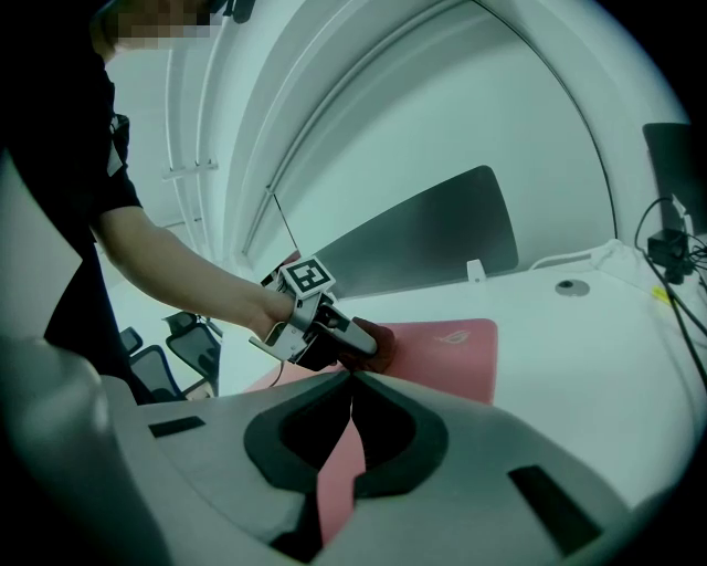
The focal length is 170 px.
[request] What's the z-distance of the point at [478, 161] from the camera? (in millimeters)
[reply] Estimated at 403 millimeters.
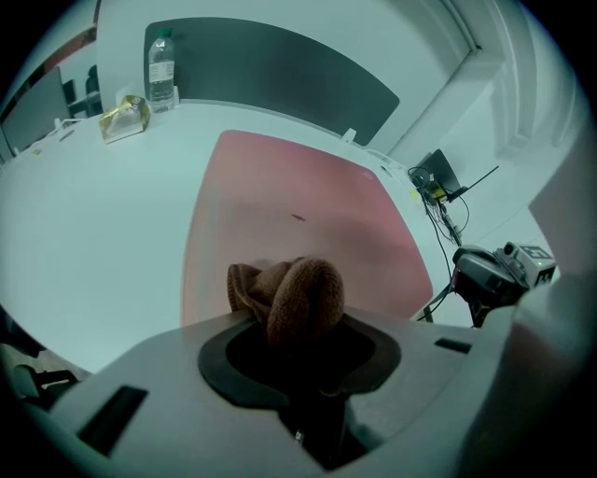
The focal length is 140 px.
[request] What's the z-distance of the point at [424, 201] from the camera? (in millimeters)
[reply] Estimated at 459 millimeters.
